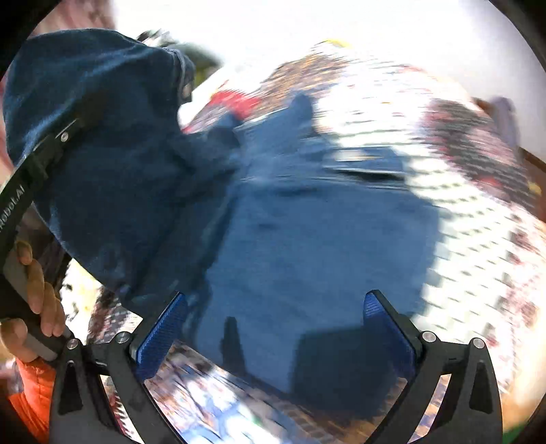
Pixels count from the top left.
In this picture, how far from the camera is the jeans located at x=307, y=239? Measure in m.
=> 0.194 metres
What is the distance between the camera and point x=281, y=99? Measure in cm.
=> 38.7 centimetres
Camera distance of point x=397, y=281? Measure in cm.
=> 15.3 centimetres
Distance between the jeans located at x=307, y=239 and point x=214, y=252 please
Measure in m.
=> 0.095 metres
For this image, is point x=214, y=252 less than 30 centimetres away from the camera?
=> yes
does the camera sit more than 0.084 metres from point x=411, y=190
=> yes
